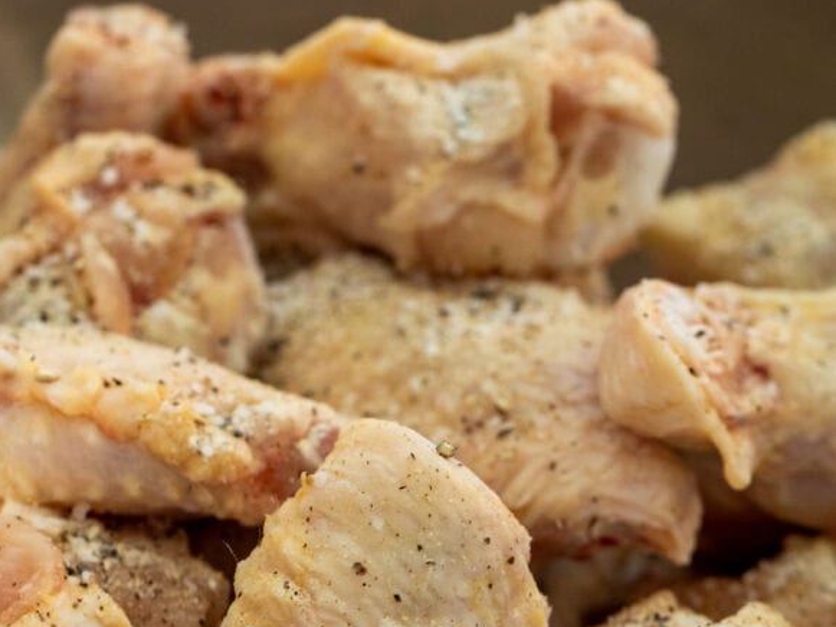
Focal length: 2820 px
camera to the seasoned chicken piece located at 451,138 distance pls
A rough figure will do. Answer in a sentence.
Answer:
The distance from the camera to the seasoned chicken piece located at 451,138 is 48 centimeters.
Please determine how far apart the chicken wingette located at 484,394 and the seasoned chicken piece located at 451,138 are. A rough figure will do. Answer in a sentence.
Answer:
The Euclidean distance from the chicken wingette located at 484,394 to the seasoned chicken piece located at 451,138 measures 5 centimeters.
Give an estimate of the distance between the spot at 229,475 and the spot at 645,524. A rough figure will do. Answer in a sentence.
Answer:
In the real scene, the spot at 229,475 and the spot at 645,524 are separated by 7 centimeters, point to point.
Which is further into the scene, the spot at 502,253 or the spot at 229,475? Answer in a sentence.
Answer:
Comparing the spot at 502,253 with the spot at 229,475, the object at greater depth is the spot at 502,253.
